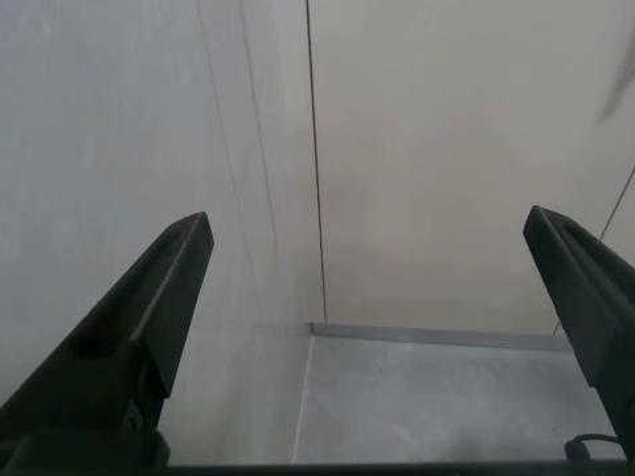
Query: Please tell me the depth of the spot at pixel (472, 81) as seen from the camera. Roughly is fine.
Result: 44 centimetres.
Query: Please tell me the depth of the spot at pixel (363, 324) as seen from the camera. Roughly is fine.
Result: 76 centimetres.
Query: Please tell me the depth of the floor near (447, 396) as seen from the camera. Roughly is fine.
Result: 75 centimetres.
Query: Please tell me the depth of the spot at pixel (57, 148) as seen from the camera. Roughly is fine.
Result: 16 centimetres.
